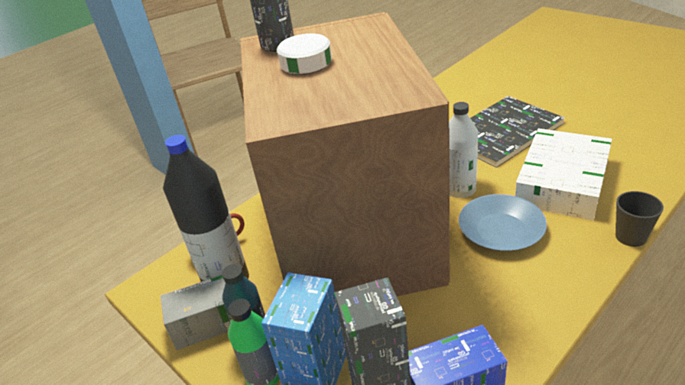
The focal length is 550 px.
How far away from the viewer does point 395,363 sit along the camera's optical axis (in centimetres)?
69.0

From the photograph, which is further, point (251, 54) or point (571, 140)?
point (571, 140)

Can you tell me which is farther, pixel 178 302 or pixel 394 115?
pixel 178 302

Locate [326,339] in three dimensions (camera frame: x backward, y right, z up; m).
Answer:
(-0.762, -0.022, -0.205)

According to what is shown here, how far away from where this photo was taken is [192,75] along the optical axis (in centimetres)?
260.5

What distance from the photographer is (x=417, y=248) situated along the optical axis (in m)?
0.89

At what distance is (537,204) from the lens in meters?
1.07

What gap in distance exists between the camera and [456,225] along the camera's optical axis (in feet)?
3.50

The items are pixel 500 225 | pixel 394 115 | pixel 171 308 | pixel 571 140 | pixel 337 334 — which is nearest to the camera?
pixel 394 115

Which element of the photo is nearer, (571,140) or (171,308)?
(171,308)

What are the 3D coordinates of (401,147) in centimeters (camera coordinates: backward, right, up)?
(-76.3, 8.3, 6.2)

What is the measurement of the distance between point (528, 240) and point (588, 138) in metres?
0.30

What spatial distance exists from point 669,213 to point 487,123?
0.44m

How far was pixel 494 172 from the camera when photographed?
1.19 meters

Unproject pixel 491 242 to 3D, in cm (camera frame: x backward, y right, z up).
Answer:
(-101.5, 27.6, -9.3)

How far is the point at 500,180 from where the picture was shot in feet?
3.81

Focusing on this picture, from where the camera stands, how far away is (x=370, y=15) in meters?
1.02

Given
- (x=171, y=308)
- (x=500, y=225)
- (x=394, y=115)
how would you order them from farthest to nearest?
(x=500, y=225) → (x=171, y=308) → (x=394, y=115)

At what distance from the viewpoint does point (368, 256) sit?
0.88 metres

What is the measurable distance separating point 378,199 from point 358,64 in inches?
8.71

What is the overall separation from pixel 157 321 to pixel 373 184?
0.47 meters

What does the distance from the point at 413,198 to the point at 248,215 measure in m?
0.47

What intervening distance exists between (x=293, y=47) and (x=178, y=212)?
321mm
